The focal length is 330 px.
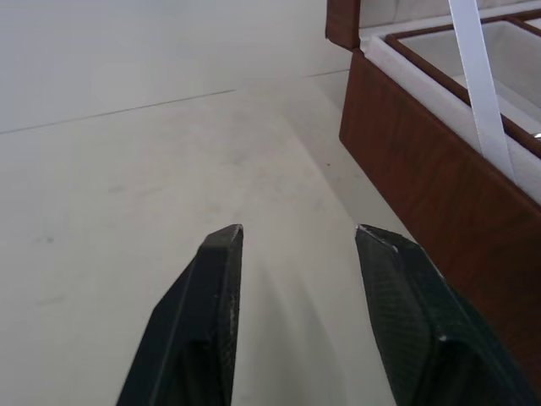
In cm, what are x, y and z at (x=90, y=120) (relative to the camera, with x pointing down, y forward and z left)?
(-5.1, 20.9, 11.4)

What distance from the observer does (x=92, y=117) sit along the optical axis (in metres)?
0.212

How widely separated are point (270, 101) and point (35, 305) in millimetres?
167

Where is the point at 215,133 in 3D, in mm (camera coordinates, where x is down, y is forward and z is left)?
(-40, 197, 33)

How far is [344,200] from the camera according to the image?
0.160 m

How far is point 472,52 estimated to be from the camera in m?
0.097

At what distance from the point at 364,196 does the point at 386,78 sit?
54 mm

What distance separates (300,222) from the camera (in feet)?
0.494

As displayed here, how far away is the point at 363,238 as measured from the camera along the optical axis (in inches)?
3.62

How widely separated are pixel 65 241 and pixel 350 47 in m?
0.156

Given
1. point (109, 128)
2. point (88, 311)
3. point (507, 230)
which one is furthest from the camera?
point (109, 128)

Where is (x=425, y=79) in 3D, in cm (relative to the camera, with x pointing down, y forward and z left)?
(-4.5, 12.0, -5.6)

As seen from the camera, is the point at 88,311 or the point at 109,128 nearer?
the point at 88,311

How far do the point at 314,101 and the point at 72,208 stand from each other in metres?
0.153

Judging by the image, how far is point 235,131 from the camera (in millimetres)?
197

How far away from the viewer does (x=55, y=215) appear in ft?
0.514

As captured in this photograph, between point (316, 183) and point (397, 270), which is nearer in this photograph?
point (397, 270)

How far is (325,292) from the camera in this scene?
0.127 metres

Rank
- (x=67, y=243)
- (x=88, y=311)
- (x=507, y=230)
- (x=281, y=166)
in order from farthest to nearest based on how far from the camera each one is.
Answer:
(x=281, y=166)
(x=67, y=243)
(x=88, y=311)
(x=507, y=230)

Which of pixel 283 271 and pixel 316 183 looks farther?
pixel 316 183

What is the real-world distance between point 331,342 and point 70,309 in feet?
0.318

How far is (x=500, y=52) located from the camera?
0.509 feet

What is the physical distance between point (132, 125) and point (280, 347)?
15.9 cm
